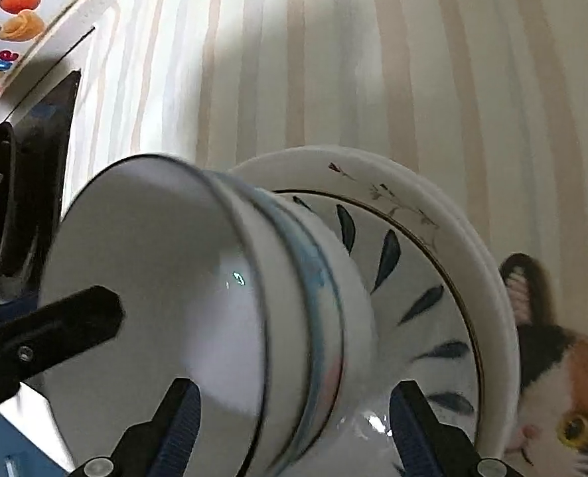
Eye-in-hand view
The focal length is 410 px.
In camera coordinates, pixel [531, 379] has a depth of 5.8 inches.
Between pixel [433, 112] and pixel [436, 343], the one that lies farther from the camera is pixel [433, 112].
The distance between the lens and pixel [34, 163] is 16.5 inches.
